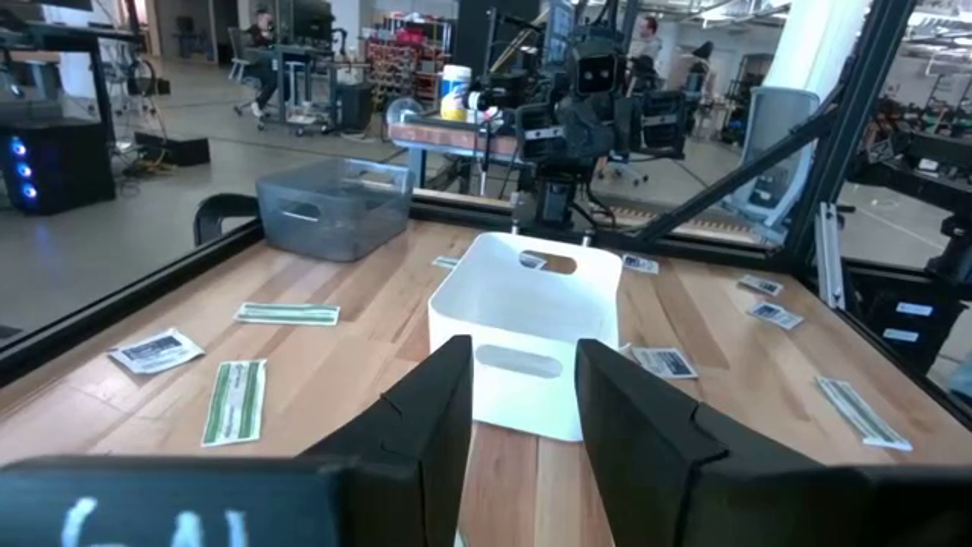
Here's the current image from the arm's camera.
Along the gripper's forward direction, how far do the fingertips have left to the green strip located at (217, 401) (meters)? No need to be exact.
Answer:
Approx. 0.20 m.
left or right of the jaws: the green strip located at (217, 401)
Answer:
From what I can see, left.
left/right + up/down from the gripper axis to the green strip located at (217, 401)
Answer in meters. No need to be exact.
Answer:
Move the gripper 0.20 m to the left and 0.14 m down.
